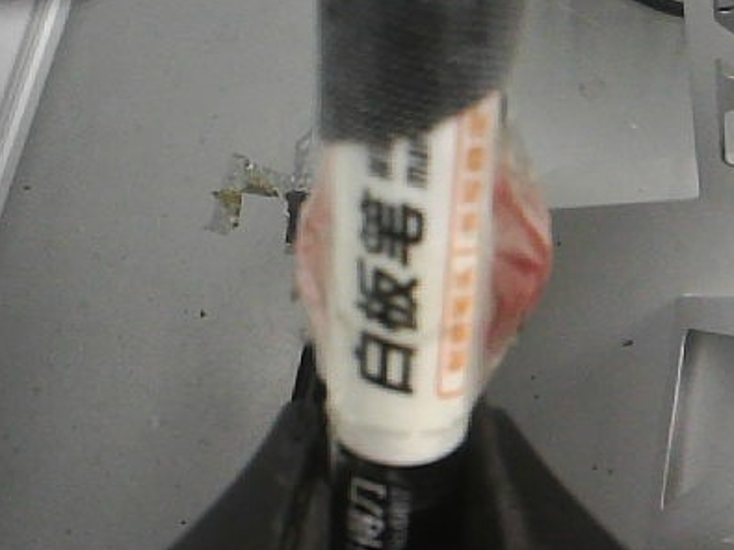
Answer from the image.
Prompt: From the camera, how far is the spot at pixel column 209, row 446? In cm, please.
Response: approximately 104.4 centimeters

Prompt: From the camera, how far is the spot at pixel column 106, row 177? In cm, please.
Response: approximately 107.1 centimeters

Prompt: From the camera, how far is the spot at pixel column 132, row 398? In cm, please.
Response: approximately 103.8 centimeters

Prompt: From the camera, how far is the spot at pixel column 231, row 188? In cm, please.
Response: approximately 109.8 centimeters

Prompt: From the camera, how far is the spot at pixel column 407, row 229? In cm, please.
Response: approximately 8.8 centimeters

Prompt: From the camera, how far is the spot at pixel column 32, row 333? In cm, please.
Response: approximately 102.9 centimeters

